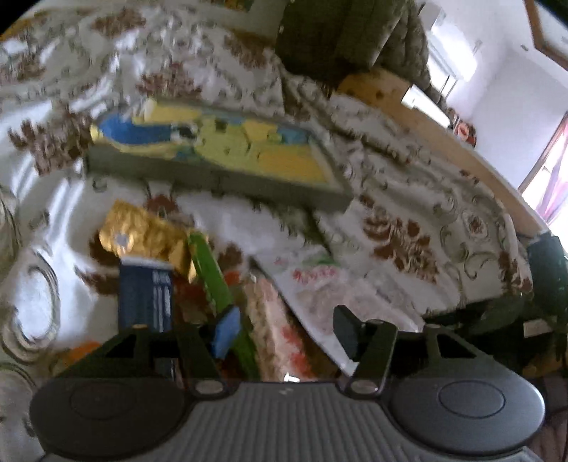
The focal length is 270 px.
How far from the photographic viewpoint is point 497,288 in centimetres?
36.9

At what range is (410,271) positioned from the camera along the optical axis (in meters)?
0.37

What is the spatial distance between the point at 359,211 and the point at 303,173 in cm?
11.2

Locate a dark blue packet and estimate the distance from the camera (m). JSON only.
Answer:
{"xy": [146, 299], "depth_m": 0.168}

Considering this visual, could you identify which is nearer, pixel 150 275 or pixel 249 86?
pixel 150 275

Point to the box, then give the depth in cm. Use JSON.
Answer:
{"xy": [220, 171], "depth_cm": 28.8}

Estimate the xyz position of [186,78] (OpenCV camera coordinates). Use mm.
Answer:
(-240, -401, 500)

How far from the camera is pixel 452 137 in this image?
0.52 metres

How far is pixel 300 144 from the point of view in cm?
50.7

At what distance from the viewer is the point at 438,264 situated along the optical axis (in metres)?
0.41

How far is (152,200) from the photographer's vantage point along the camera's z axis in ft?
0.86

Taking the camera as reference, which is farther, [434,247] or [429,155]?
[429,155]

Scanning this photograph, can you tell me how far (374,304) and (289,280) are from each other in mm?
87

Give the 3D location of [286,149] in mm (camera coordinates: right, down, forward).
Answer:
(-2, -181, 472)

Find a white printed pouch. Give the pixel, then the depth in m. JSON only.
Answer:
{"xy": [337, 284], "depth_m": 0.256}

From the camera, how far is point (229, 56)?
1.902 ft

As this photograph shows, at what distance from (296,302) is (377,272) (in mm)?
146

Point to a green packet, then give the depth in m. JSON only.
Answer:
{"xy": [213, 277], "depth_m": 0.202}

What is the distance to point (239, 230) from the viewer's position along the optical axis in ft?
0.97

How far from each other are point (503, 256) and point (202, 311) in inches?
19.96

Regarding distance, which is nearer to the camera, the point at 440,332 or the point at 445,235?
the point at 440,332
